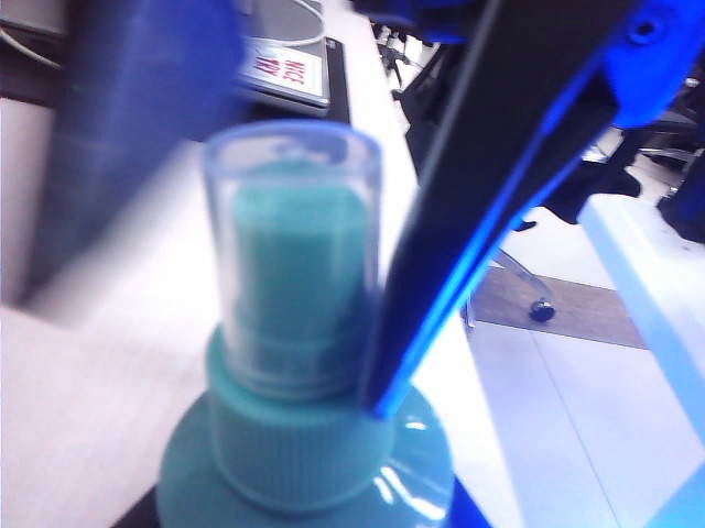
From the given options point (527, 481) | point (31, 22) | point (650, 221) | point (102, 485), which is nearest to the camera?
point (102, 485)

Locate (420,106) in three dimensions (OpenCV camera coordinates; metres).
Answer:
(0.140, -0.384, 1.205)

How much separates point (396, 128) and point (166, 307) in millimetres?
277

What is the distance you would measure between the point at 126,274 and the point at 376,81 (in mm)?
368

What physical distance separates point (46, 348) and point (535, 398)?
4.001ft

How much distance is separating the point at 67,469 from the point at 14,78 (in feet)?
0.83

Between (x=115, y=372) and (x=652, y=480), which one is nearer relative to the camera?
(x=115, y=372)

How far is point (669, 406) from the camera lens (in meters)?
1.34

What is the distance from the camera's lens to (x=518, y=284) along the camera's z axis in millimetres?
1593

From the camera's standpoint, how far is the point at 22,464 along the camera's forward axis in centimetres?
13.4

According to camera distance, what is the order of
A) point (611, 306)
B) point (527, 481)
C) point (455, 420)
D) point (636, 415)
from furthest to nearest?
point (611, 306) > point (636, 415) > point (527, 481) > point (455, 420)

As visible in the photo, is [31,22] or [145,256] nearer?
[145,256]

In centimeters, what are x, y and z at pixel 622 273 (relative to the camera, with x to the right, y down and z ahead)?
(18.7, 0.6, 36.1)

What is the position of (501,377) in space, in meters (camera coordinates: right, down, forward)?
(0.348, 0.281, 1.246)

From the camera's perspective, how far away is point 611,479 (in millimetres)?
1098

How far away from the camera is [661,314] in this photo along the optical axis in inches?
12.36

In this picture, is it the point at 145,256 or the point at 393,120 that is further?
the point at 393,120

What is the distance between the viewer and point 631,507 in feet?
3.46

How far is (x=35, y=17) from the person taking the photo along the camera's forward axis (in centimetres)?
31.1

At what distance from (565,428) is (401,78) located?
172.9cm

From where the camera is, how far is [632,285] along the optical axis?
34.7cm

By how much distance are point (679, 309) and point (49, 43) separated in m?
0.43

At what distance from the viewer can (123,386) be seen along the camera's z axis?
0.16 meters
